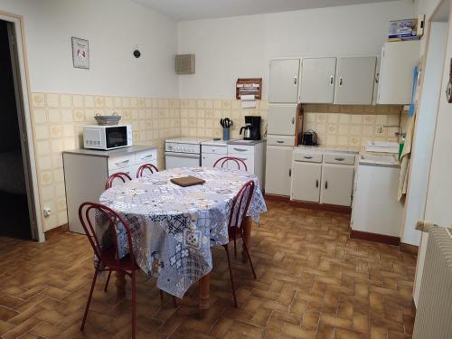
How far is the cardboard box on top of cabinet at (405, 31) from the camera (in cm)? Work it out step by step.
Endpoints: (387, 36), (419, 36)
Physical span ~ 32.3 cm
Span in the image = 419 - 387 = 32 px
Focal length ~ 310 px
Distance from the camera = focal length * physical span / span in the image = 310 * 32.3 / 32 = 312.9 cm
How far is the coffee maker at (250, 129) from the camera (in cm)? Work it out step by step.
Endpoints: (250, 115), (250, 140)
Physical span ~ 36.4 cm
Span in the image = 140 - 115 = 25 px
Distance from the camera = focal length * physical span / span in the image = 310 * 36.4 / 25 = 451.4 cm
